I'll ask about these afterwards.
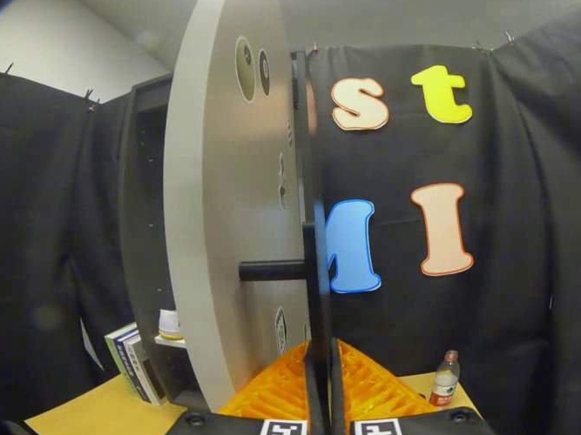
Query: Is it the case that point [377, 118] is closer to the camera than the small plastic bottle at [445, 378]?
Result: no
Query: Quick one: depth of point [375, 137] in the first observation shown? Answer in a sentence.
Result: Along the camera's viewing axis, point [375, 137] in the first observation shown is 0.771 m out.
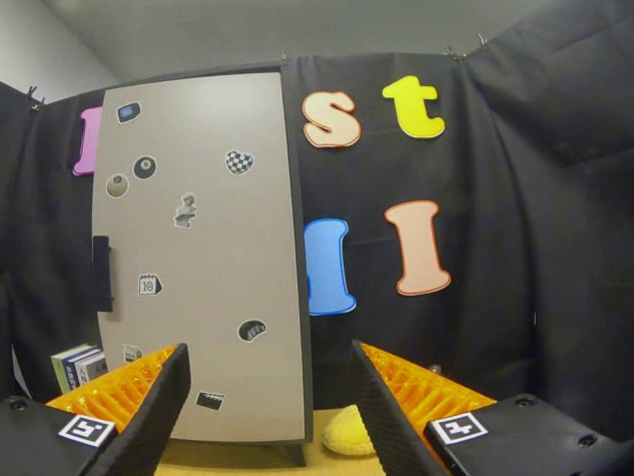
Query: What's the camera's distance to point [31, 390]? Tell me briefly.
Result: The distance between the lens and point [31, 390] is 0.731 m.
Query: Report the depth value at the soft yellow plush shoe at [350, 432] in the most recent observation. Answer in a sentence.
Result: The estimated depth of the soft yellow plush shoe at [350, 432] in the most recent observation from the camera is 0.582 m.
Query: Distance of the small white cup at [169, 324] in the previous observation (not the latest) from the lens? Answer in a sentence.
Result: The depth of the small white cup at [169, 324] in the previous observation (not the latest) is 0.501 m.
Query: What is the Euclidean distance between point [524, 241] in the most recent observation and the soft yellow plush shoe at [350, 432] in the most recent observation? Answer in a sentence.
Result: Measured point to point, point [524, 241] in the most recent observation and the soft yellow plush shoe at [350, 432] in the most recent observation are 0.772 m apart.
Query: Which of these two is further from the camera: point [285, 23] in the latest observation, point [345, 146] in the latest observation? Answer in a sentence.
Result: Depth comparison of point [285, 23] in the latest observation and point [345, 146] in the latest observation: the farther is point [285, 23] in the latest observation.
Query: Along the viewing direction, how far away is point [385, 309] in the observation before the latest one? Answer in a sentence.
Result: Point [385, 309] in the observation before the latest one has a depth from the camera of 0.743 m.
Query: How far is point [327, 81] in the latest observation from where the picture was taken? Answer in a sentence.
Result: Point [327, 81] in the latest observation appears at a camera distance of 0.968 m.
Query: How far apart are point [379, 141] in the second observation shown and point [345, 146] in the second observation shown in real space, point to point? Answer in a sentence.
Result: Measured point to point, point [379, 141] in the second observation shown and point [345, 146] in the second observation shown are 0.109 m apart.
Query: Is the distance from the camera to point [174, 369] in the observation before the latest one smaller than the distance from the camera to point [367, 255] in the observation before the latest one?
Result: yes
